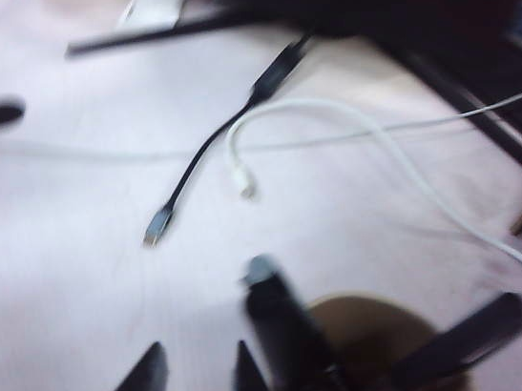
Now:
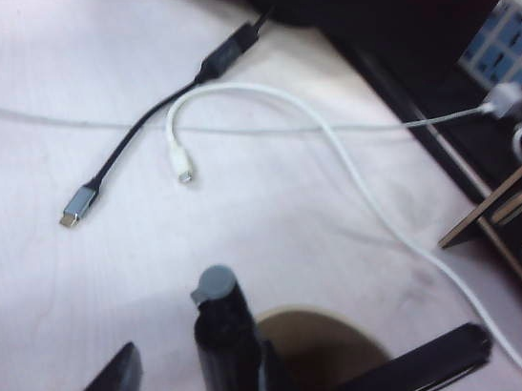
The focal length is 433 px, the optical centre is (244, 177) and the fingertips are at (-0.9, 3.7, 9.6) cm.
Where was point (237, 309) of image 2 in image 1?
[279, 287]
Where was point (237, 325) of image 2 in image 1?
[278, 299]
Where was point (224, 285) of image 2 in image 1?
[268, 269]
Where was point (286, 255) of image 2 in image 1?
[349, 254]
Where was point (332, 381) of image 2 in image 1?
[391, 362]
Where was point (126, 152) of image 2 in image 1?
[193, 176]
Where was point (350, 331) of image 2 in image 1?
[401, 313]
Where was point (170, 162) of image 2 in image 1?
[232, 181]
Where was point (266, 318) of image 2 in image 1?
[319, 303]
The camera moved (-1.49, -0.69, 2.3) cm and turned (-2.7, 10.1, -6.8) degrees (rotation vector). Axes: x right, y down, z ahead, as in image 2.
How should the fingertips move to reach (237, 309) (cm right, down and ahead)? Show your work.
Match in image 1: (279, 287)
Lens distortion: small
Without the rotation = (279, 287) rotated by (2.7, -10.1, 6.8) degrees = (191, 265)
Shift in x = 191 - 237 = -46 px
Pixels from centre = 191 - 244 = -53 px
Depth = (focal length * move right - pixels from centre * move ahead) / shift = (433 * (-1.49) - (-53) * 2.3) / (-46) = (-645.17 - (-121.9)) / (-46) = -523.27 / (-46) = 11.4 cm
Right of the camera = (x - centre x) * depth / focal length = (237 - 244) * 11.4 / 433 = -0.2 cm
Down from the camera = (y - centre y) * depth / focal length = (309 - 177) * 11.4 / 433 = 3.5 cm
From the fingertips = (right, down, depth) - fingertips = (-0.2, 3.5, 11.4) - (-0.9, 3.7, 9.6) = (0.7, -0.2, 1.8) cm
Between the fingers? no
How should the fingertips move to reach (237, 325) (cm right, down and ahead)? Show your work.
Match in image 1: (278, 299)
Lens distortion: small
Without the rotation = (278, 299) rotated by (2.7, -10.1, 6.8) degrees = (188, 276)
Shift in x = 188 - 237 = -49 px
Pixels from centre = 188 - 244 = -56 px
Depth = (focal length * move right - pixels from centre * move ahead) / shift = (433 * (-1.49) - (-56) * 2.3) / (-49) = (-645.17 - (-128.8)) / (-49) = -516.37 / (-49) = 10.5 cm
Right of the camera = (x - centre x) * depth / focal length = (237 - 244) * 10.5 / 433 = -0.2 cm
Down from the camera = (y - centre y) * depth / focal length = (325 - 177) * 10.5 / 433 = 3.6 cm
From the fingertips = (right, down, depth) - fingertips = (-0.2, 3.6, 10.5) - (-0.9, 3.7, 9.6) = (0.7, -0.1, 0.9) cm
Between the fingers? maybe
